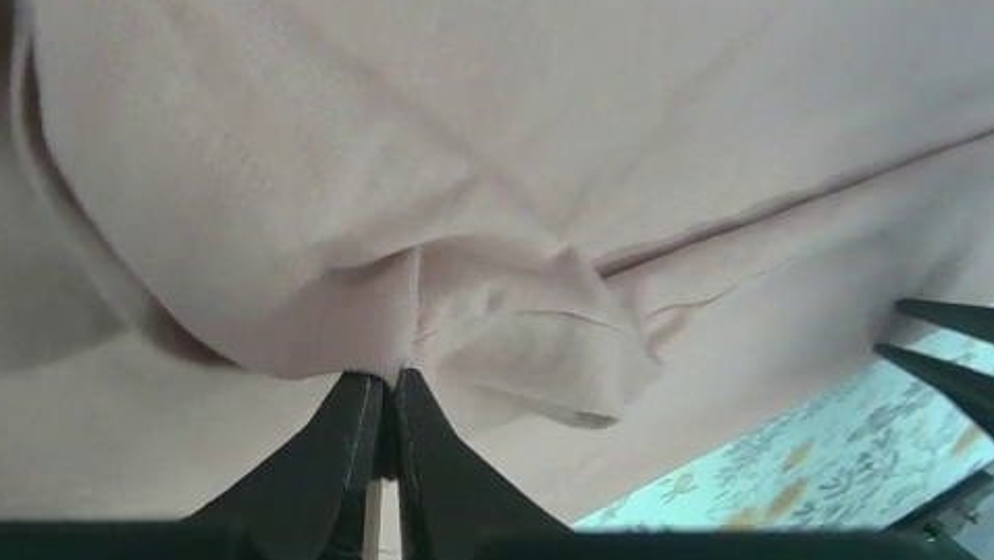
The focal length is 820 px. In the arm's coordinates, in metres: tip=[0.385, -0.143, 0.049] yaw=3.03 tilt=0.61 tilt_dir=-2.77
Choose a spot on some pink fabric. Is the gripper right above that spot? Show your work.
Pink fabric: at (581, 98)
Going straight down, the gripper lands at: (326, 318)
Offset right in the picture: about 0.071 m
Offset up in the picture: about 0.028 m
Picture right, in the arm's axes = (cos(yaw), sin(yaw)) = (cos(3.03), sin(3.03)) = (-0.994, 0.111)
Picture up, in the arm's axes = (-sin(yaw), cos(yaw)) = (-0.111, -0.994)
Move = offset right * picture right + offset up * picture up = 0.071 * (-0.994, 0.111) + 0.028 * (-0.111, -0.994) = (-0.074, -0.020) m
Target = tip + move = (0.385, -0.143) + (-0.074, -0.020) = (0.311, -0.163) m
Distance to move = sqrt((-0.074)^2 + (-0.020)^2) = 0.077 m
Lined up (within 0.02 m)? 0.077 >= 0.02, so no
